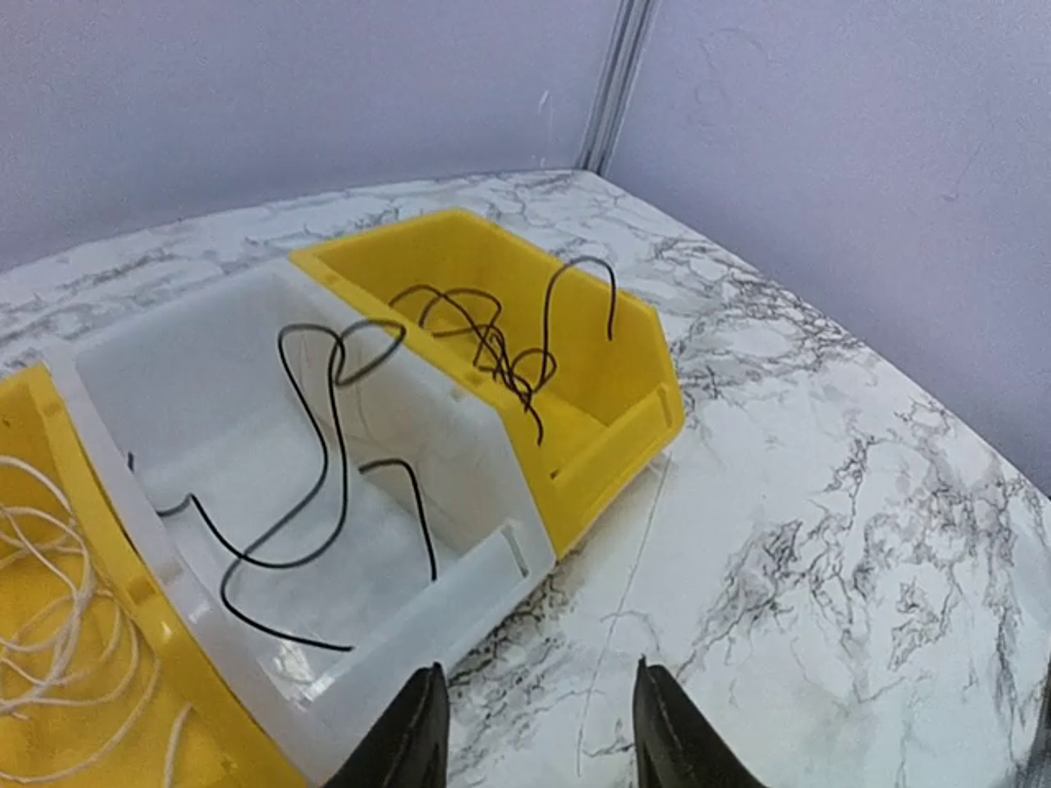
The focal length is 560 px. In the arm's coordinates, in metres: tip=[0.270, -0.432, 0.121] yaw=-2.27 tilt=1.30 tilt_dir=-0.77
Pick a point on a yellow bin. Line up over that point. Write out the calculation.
Yellow bin: pixel (600, 373)
Spot straight below the gripper: (473, 787)
Error right in the image ~ 0.051 m
Error up in the image ~ 0.201 m
Image right, in the arm's axes = (cos(yaw), sin(yaw)) = (cos(-2.27), sin(-2.27)) = (-0.644, -0.765)
Image up, in the arm's axes = (-sin(yaw), cos(yaw)) = (0.765, -0.644)
Move = error right * image right + error up * image up = 0.051 * (-0.644, -0.765) + 0.201 * (0.765, -0.644) = (0.121, -0.168) m
New position = tip + move = (0.270, -0.432) + (0.121, -0.168) = (0.391, -0.600) m
Length of the move = sqrt(0.121**2 + (-0.168)**2) = 0.207 m
Already lined up (within 0.02 m)? 0.207 >= 0.02, so no
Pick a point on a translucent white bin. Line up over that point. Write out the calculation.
Translucent white bin: pixel (184, 389)
Spot straight below the gripper: (473, 787)
Error right in the image ~ -0.147 m
Error up in the image ~ 0.133 m
Image right, in the arm's axes = (cos(yaw), sin(yaw)) = (cos(-2.27), sin(-2.27)) = (-0.644, -0.765)
Image up, in the arm's axes = (-sin(yaw), cos(yaw)) = (0.765, -0.644)
Move = error right * image right + error up * image up = -0.147 * (-0.644, -0.765) + 0.133 * (0.765, -0.644) = (0.196, 0.027) m
New position = tip + move = (0.270, -0.432) + (0.196, 0.027) = (0.466, -0.405) m
Length of the move = sqrt(0.196**2 + 0.027**2) = 0.198 m
Already lined up (within 0.02 m)? 0.198 >= 0.02, so no
